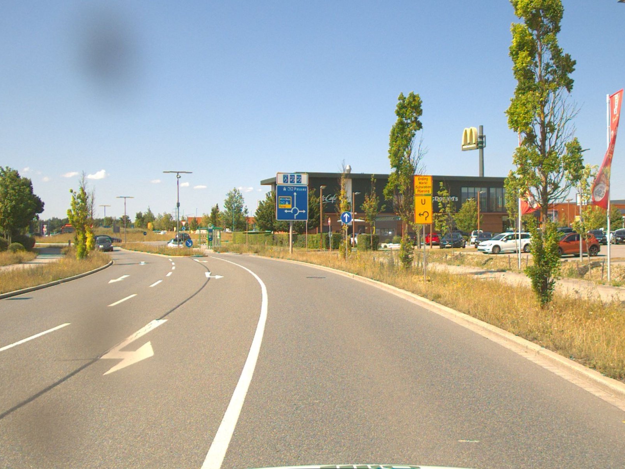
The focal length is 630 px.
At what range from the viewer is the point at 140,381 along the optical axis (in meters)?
6.70

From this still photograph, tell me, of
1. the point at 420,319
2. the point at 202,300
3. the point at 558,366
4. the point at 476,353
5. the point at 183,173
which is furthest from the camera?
the point at 183,173

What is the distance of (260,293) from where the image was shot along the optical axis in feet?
56.7

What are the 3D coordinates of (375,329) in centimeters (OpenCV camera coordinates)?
(107, 152, 1059)

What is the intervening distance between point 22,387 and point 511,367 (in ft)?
17.9

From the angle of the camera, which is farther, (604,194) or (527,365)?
(604,194)

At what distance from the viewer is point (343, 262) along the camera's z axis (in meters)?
29.5

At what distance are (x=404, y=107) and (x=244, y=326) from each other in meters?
13.9

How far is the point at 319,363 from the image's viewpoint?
7648 millimetres

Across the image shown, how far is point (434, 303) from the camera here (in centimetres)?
1401

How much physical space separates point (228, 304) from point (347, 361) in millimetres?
7023

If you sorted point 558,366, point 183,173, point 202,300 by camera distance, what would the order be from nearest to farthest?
point 558,366 → point 202,300 → point 183,173

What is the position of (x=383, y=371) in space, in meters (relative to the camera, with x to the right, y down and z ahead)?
(0.81, 1.49, 7.16)

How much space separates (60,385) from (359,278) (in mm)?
17531

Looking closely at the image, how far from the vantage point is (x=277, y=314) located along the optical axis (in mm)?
12706

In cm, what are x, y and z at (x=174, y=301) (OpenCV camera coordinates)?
(-330, 153, 1517)

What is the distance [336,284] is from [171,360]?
12865 mm

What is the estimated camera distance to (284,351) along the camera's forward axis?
27.9 feet

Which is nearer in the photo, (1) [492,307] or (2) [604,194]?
(1) [492,307]

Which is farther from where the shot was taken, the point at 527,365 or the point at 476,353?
the point at 476,353

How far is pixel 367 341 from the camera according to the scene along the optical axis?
932 centimetres

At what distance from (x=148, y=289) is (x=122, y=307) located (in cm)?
539

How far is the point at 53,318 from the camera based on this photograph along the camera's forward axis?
12728 millimetres
